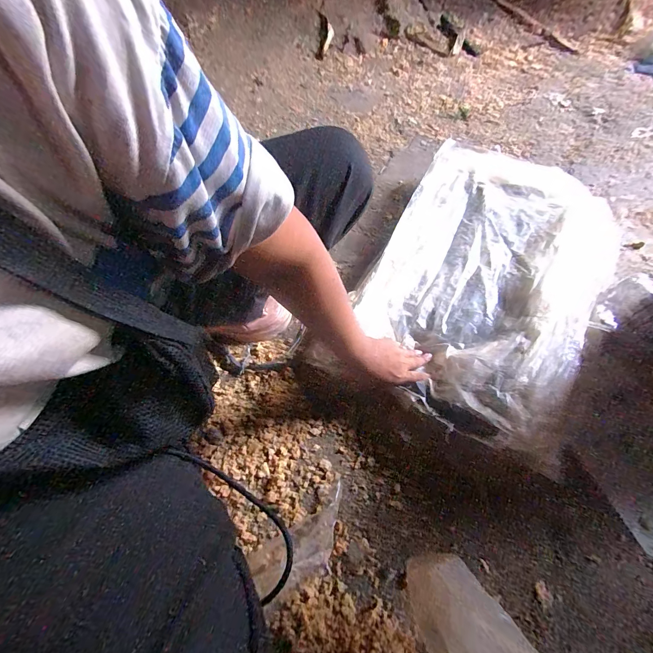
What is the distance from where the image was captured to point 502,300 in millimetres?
596

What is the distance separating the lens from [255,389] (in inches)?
23.59

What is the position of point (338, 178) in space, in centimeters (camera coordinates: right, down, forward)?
(1.6, -18.5, 42.1)

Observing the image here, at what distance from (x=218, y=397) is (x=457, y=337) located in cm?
43.6

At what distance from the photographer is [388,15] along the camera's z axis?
116.0 centimetres

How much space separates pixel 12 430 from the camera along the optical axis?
218 millimetres

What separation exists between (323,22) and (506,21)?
24.78 inches

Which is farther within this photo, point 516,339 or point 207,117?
point 516,339

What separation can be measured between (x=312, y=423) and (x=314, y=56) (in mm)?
1245

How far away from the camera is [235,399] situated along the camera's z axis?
59.4 centimetres

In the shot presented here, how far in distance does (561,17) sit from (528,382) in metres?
1.40

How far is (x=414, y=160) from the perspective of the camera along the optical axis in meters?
0.85

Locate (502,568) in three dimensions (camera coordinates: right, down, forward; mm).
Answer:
(239, 328, 439)

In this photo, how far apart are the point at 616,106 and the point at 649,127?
107 mm

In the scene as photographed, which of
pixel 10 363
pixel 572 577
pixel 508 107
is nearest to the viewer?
pixel 10 363

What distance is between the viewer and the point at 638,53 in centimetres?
101.5

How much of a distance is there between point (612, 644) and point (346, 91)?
4.314 ft

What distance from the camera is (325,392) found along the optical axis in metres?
0.57

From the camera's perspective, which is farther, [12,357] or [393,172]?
[393,172]

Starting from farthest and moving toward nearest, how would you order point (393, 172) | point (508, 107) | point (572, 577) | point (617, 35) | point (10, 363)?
1. point (617, 35)
2. point (508, 107)
3. point (393, 172)
4. point (572, 577)
5. point (10, 363)

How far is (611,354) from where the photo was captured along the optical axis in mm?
540

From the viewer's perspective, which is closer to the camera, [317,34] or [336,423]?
[336,423]

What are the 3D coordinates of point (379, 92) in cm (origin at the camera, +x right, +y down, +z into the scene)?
(16.2, -69.9, 100.2)
